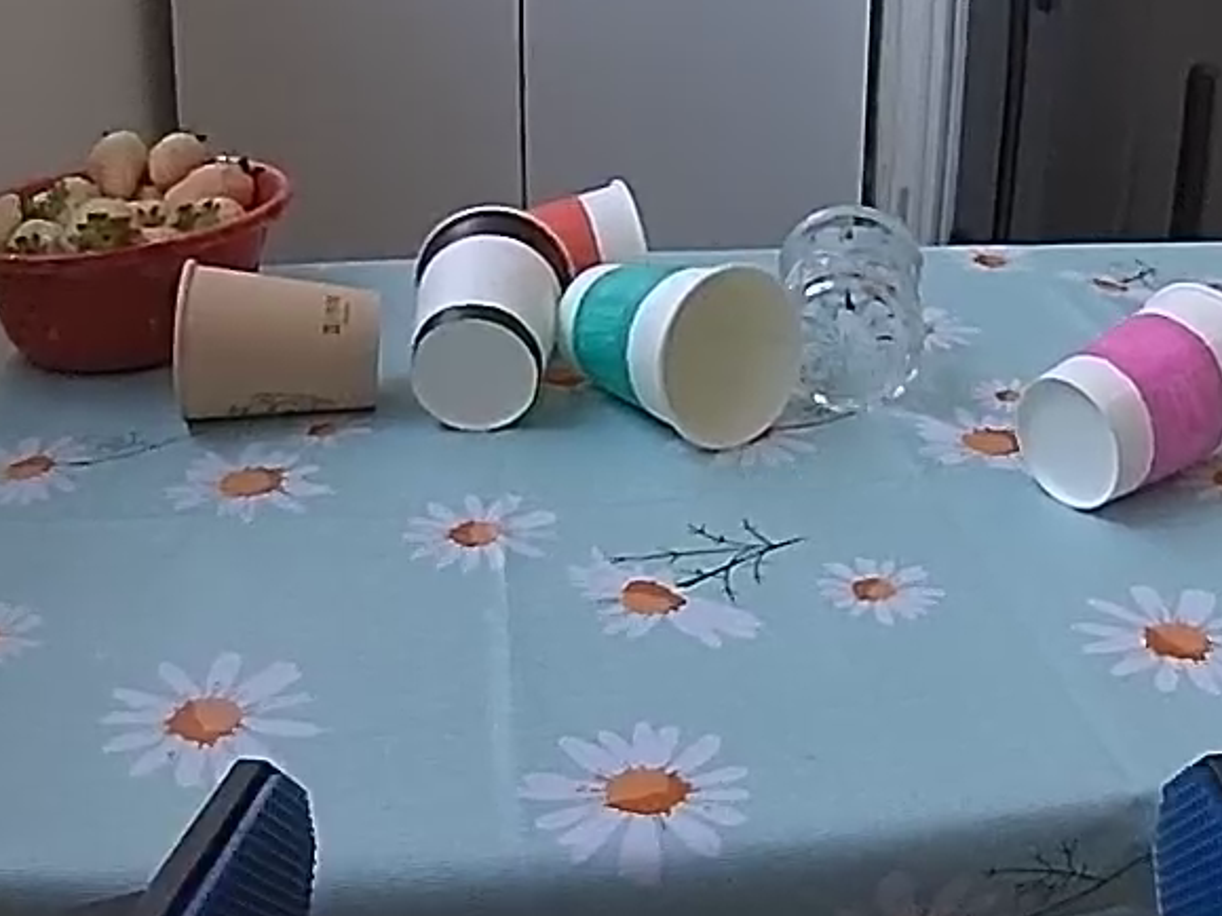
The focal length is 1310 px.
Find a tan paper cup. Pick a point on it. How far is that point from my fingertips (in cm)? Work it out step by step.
Where the fingertips would meet: at (744, 778), depth ≈ 13.1 cm
Tan paper cup: at (273, 338), depth ≈ 51.1 cm
Forward = object depth - fingertip depth = 51.1 - 13.1 = 38.0 cm
Right of the fingertips ≈ -19.4 cm
Down from the fingertips ≈ -7.5 cm
Total distance = √(forward² + right² + down²) = √(38.0² + (-19.4)² + (-7.5)²) = 43.3 cm
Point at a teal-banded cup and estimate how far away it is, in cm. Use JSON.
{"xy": [678, 338], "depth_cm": 49.9}
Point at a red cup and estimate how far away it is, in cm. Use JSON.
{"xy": [594, 224], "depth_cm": 60.8}
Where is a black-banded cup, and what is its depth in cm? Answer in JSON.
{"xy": [484, 315], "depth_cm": 51.5}
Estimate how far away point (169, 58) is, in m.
1.704
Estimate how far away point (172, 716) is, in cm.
35.1
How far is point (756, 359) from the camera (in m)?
0.527
